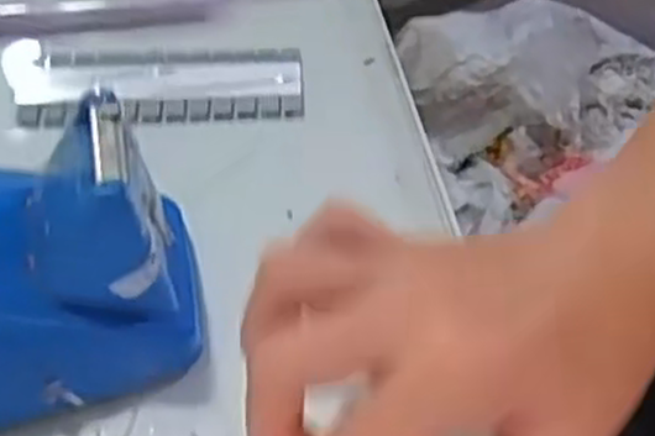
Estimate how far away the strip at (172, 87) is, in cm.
44.1
